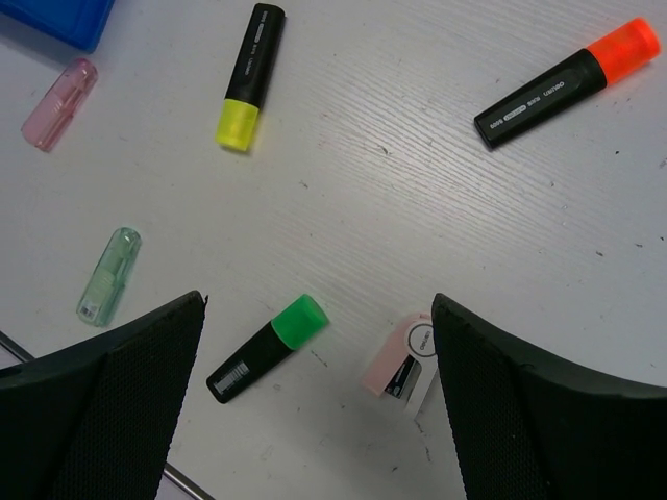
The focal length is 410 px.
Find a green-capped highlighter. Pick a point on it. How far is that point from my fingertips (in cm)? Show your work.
Where the fingertips would meet: pixel (316, 301), depth ≈ 14.9 cm
Green-capped highlighter: pixel (267, 347), depth ≈ 28.9 cm
Ahead = object depth − fingertip depth = 28.9 − 14.9 = 14.0 cm
Right of the fingertips ≈ -4.1 cm
Down from the fingertips ≈ 4.8 cm
Distance = √(ahead² + right² + down²) = √(14.0² + (-4.1)² + 4.8²) = 15.4 cm
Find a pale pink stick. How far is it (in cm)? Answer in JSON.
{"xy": [401, 359], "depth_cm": 25.8}
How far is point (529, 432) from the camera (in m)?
0.07
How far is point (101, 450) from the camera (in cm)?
8.4
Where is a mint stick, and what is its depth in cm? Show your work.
Pixel: (108, 275)
Opposite edges: (89, 324), (132, 228)
Span in the image = √((132 − 89)² + (324 − 228)²) = 105 px
Actual span ≈ 8.6 cm
Depth = focal length × actual span / span in the image = 410 × 8.6 / 105 = 33.6 cm
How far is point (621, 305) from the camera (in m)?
0.25
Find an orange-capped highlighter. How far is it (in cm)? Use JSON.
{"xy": [568, 81], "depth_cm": 24.2}
